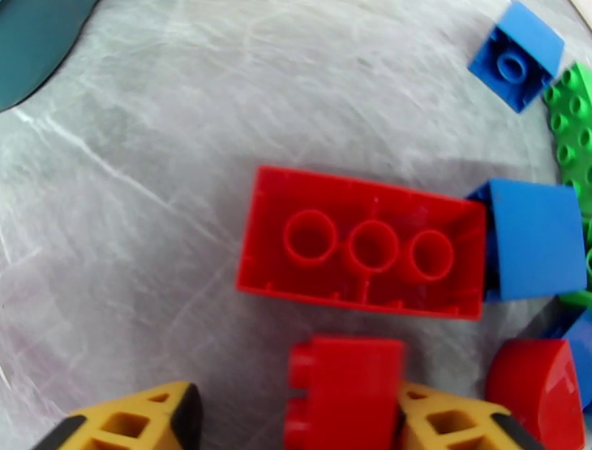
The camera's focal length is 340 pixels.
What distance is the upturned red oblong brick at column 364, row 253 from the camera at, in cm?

8.8 centimeters

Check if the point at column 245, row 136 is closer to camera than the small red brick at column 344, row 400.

no

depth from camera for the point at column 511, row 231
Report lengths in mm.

74 millimeters

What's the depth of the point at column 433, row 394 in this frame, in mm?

74 millimeters

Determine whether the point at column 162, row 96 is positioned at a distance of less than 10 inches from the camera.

yes

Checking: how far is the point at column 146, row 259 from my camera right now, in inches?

4.0 inches

